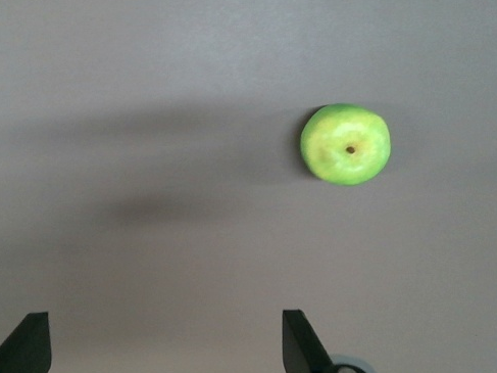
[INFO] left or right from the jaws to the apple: Right
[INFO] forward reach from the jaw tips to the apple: 0.208 metres
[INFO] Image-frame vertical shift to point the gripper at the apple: Up
